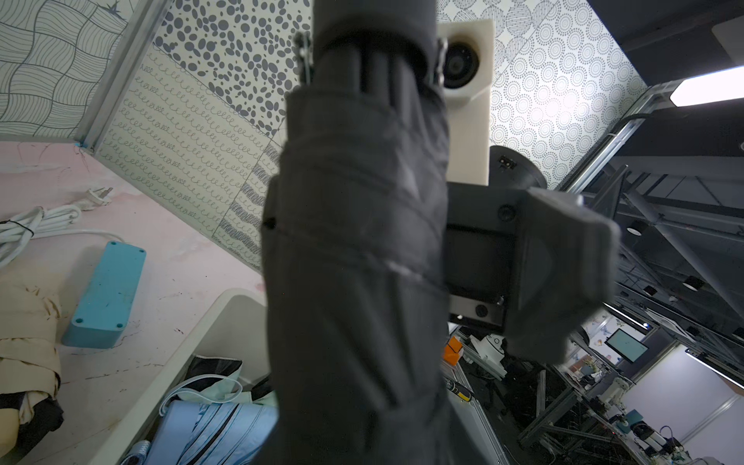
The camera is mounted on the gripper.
The actual length of the teal power strip is close to 6.1 inches.
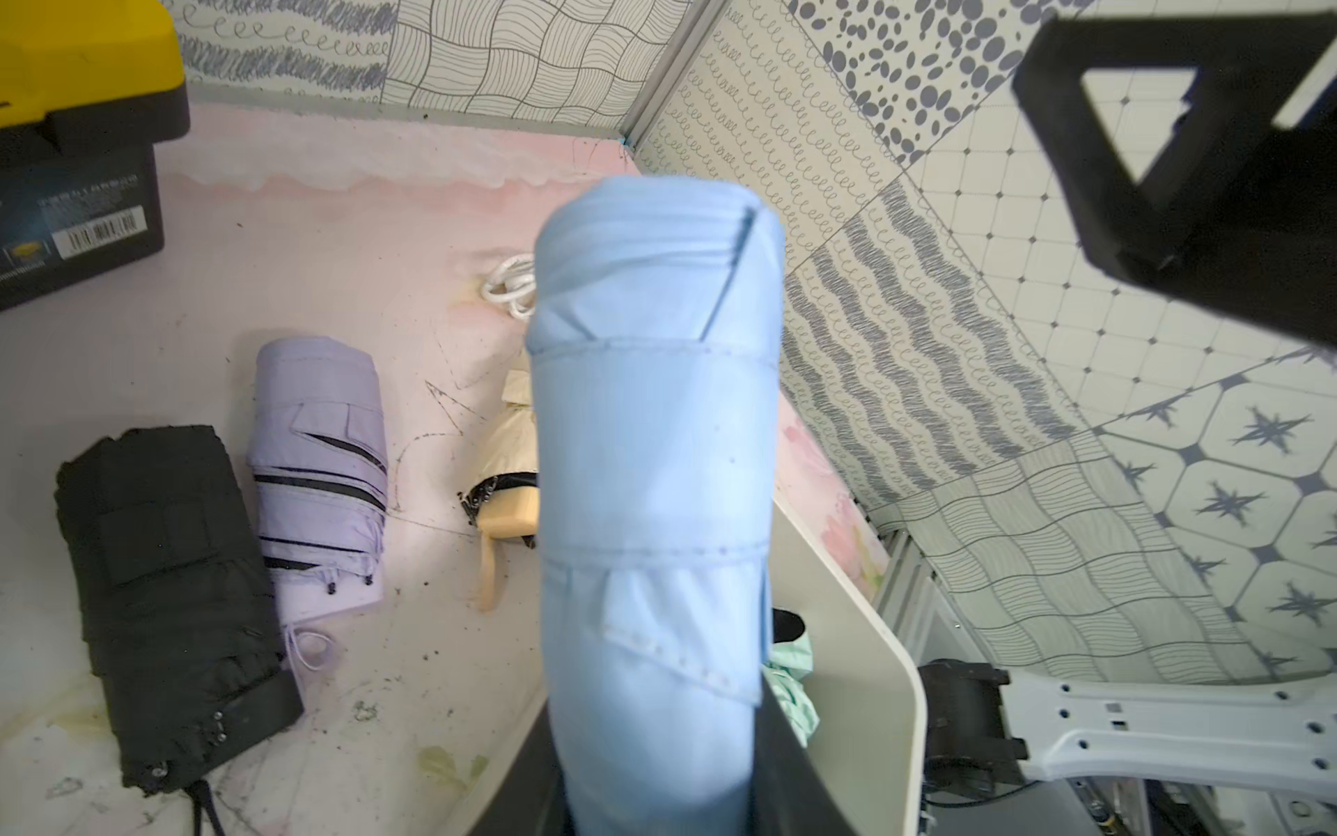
The actual length of the lilac umbrella at pixel 319,463 is close to 6.3 inches.
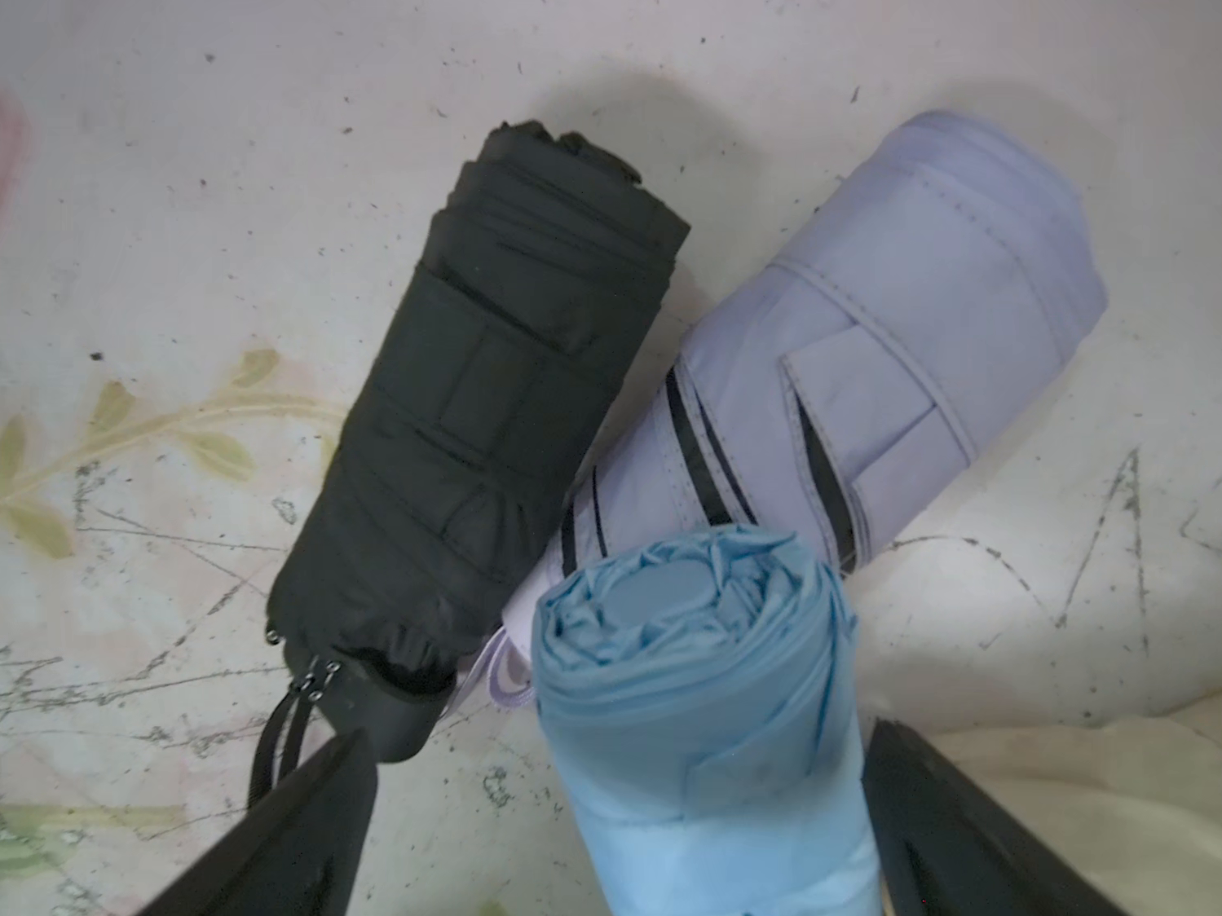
The actual length of the black umbrella at pixel 483,409 is close to 6.1 inches.
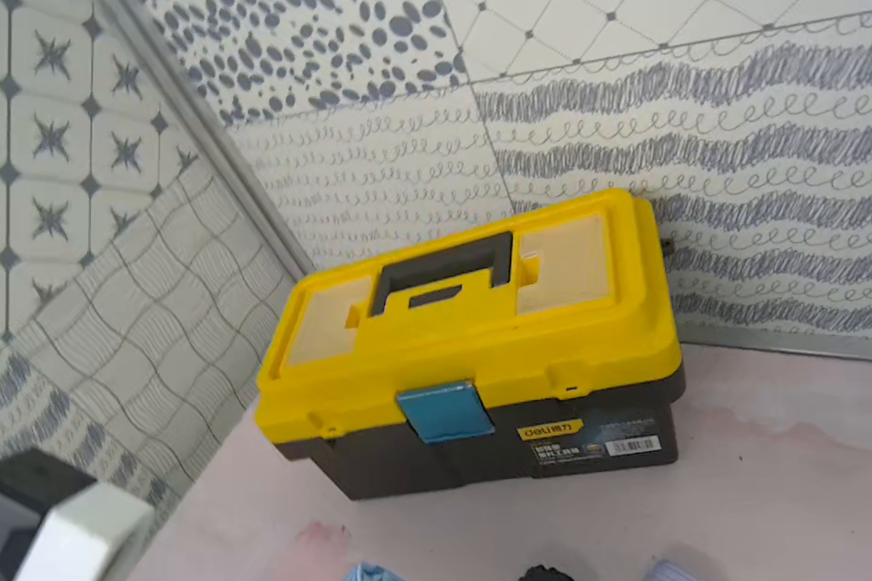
The actual length of the yellow-and-black toolbox is close to 13.5 inches.
